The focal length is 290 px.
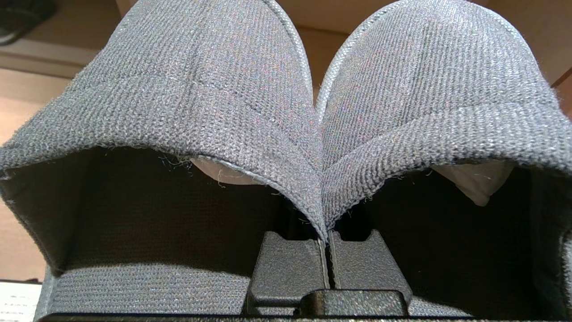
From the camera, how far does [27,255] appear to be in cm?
64.9

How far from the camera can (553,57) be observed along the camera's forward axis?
0.807 metres

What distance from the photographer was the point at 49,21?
100.4 cm

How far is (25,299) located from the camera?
0.392m

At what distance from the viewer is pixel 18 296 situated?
0.393 m

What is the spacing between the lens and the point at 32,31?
96.4 centimetres

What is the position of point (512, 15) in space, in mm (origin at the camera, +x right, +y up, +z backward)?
(737, 476, -941)

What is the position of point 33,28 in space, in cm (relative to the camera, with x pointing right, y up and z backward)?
(-86.0, 44.6, -97.0)

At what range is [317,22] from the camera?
1.252 meters

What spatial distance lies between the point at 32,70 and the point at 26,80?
1.79 inches

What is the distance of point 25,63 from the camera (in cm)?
94.2

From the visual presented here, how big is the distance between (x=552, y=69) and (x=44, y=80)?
1.556 m

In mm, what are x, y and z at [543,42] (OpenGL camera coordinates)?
(757, 350, -851)

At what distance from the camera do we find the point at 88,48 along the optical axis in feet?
3.109
